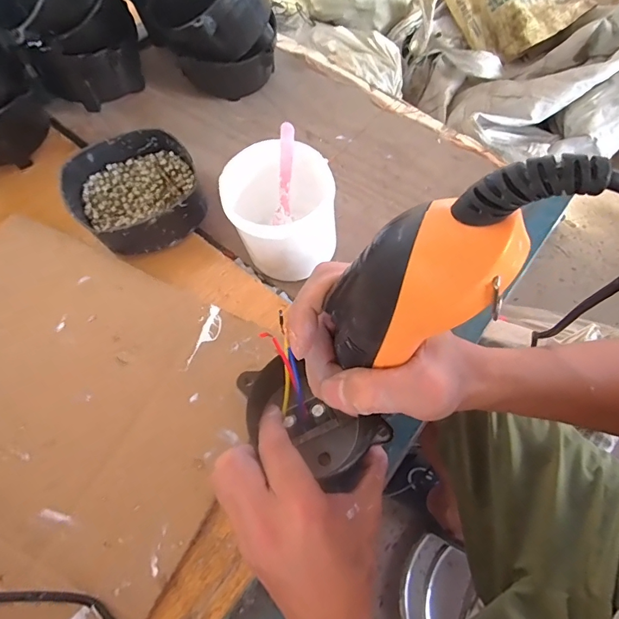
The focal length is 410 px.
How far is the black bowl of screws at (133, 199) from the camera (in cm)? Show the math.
Opposite edges: (65, 203), (193, 161)
Real size ~ 13.8 cm
Apparent size = sqrt((193 - 65)**2 + (203 - 161)**2) = 135 px
Distance = focal length * real size / apparent size = 410 * 13.8 / 135 = 41.9 cm
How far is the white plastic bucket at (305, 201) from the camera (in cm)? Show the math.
Opposite edges: (248, 146), (323, 262)
Real size ~ 13.0 cm
Apparent size = sqrt((323 - 248)**2 + (262 - 146)**2) = 138 px
Distance = focal length * real size / apparent size = 410 * 13.0 / 138 = 38.6 cm
